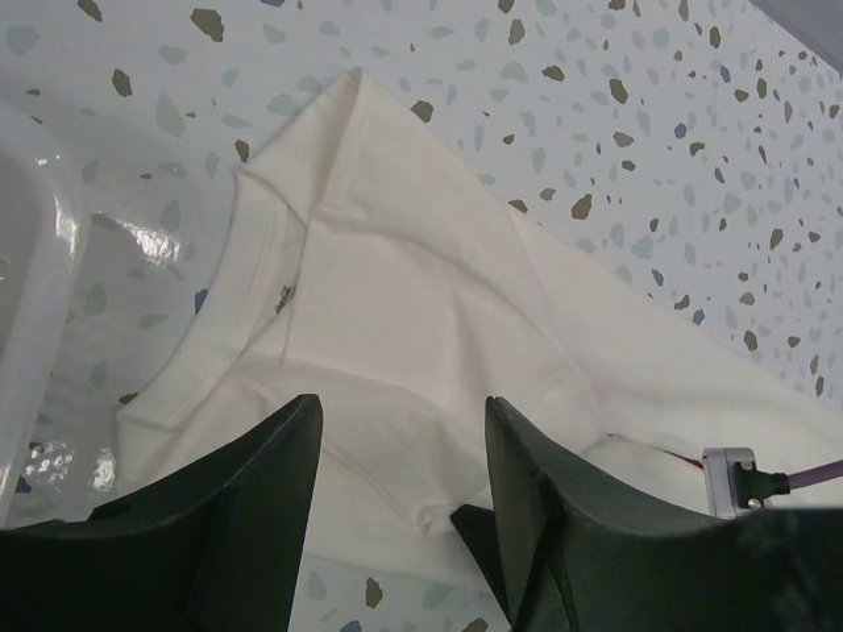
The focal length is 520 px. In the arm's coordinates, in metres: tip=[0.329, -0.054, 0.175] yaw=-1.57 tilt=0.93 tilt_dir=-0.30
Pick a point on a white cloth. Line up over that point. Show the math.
White cloth: pixel (435, 302)
Going straight down, the gripper lands at: (304, 370)
Error right in the image ≈ 0.084 m
Error up in the image ≈ 0.043 m
Image right, in the arm's axes = (cos(yaw), sin(yaw)) = (cos(-1.57), sin(-1.57)) = (0.001, -1.000)
Image up, in the arm's axes = (-sin(yaw), cos(yaw)) = (1.000, 0.001)
Move = error right · image right + error up · image up = 0.084 · (0.001, -1.000) + 0.043 · (1.000, 0.001) = (0.043, -0.084) m
New position = tip + move = (0.329, -0.054) + (0.043, -0.084) = (0.372, -0.138) m
Length of the move = √(0.043² + (-0.084)²) = 0.094 m
Already lined up (within 0.02 m)? 0.094 ≥ 0.02, so no
